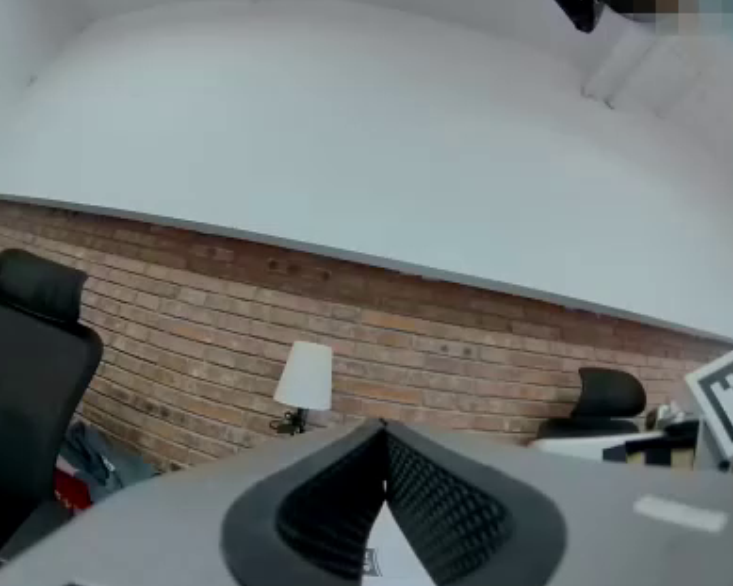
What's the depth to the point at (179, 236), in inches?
39.0
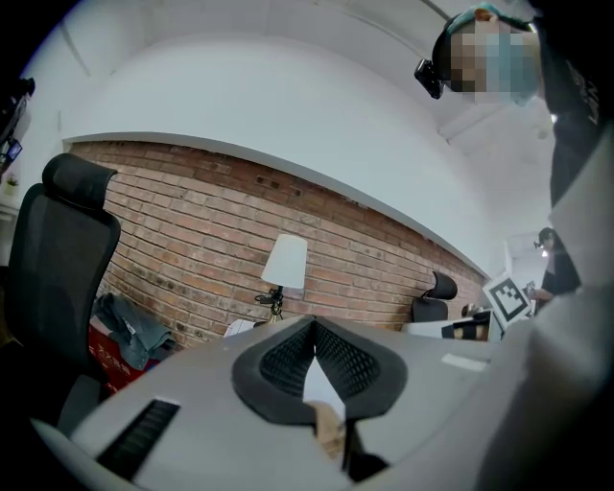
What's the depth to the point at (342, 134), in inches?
25.1
